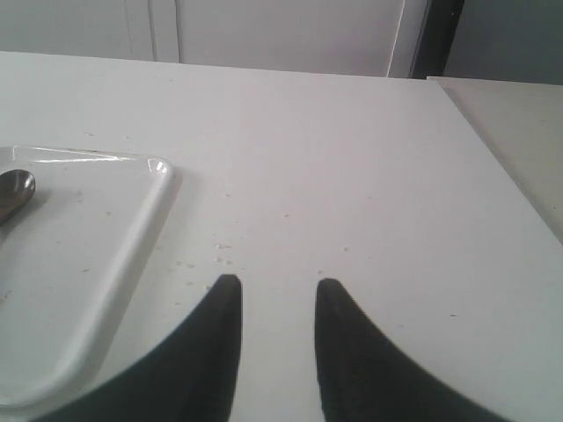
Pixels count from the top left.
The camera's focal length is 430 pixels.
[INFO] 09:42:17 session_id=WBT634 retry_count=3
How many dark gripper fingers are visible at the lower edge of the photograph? Two gripper fingers are visible.
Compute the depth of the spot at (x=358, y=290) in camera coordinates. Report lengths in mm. 321 mm
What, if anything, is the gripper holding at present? Nothing
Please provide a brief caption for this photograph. Gripper above a pale tabletop
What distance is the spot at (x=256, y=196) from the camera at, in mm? 420 mm
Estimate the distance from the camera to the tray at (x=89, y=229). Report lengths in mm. 375 mm
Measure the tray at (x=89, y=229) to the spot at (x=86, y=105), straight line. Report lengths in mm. 268 mm
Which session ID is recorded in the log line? The recorded session ID is WBT634.
